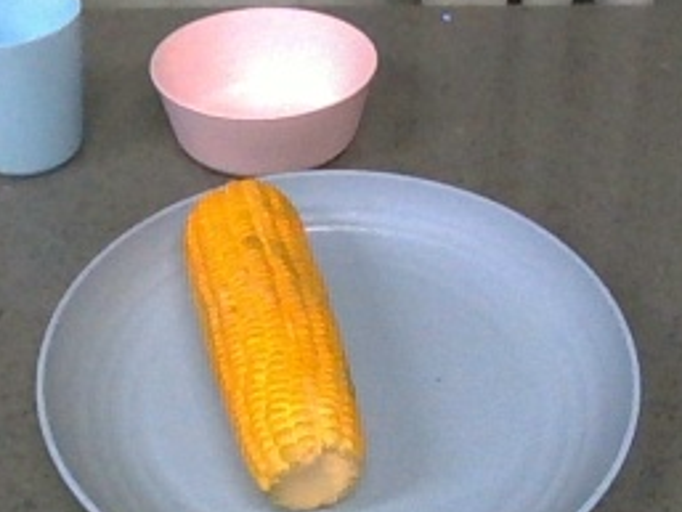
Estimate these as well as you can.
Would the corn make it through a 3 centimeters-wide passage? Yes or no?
No
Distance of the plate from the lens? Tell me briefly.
40.9 centimeters from the camera.
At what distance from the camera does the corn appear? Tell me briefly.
37.3 centimeters from the camera.
